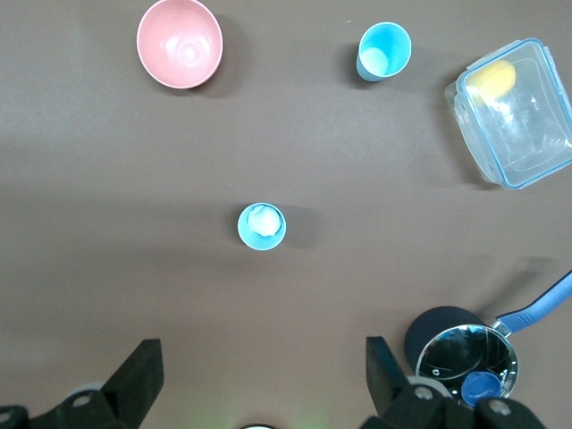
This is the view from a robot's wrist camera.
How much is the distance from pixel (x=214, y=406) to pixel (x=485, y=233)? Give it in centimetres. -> 62.3 centimetres
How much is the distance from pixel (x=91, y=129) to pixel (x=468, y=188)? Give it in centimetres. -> 67.5 centimetres
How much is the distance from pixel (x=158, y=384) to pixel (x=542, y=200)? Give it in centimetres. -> 69.5 centimetres
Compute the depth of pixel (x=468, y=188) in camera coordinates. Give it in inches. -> 24.0 inches
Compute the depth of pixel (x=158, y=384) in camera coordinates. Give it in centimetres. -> 14.7 centimetres
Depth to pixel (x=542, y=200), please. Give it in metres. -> 0.610 metres
